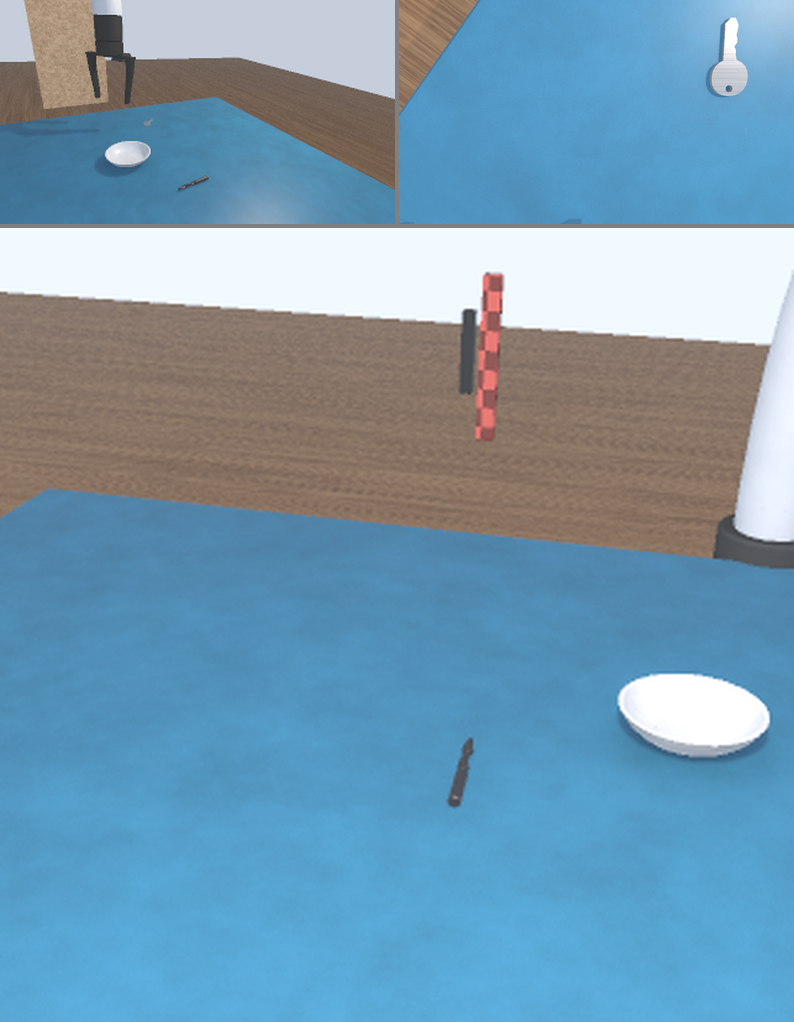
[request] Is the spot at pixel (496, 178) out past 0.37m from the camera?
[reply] no
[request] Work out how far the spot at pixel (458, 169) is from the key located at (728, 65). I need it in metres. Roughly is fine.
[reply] 0.17
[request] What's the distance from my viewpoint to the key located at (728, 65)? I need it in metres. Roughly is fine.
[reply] 0.16
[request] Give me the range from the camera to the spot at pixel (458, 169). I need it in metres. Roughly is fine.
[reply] 0.17
